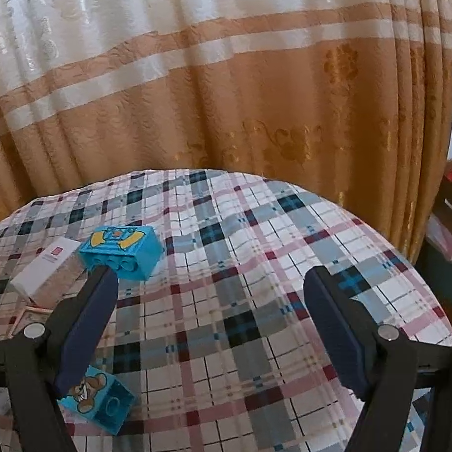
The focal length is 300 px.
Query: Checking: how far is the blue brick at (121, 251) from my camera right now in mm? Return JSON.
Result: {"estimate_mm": 240}
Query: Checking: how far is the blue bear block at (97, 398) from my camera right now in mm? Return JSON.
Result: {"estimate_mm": 127}
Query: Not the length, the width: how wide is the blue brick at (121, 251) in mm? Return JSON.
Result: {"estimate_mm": 49}
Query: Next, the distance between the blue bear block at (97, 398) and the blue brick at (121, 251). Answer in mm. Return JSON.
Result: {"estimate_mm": 129}
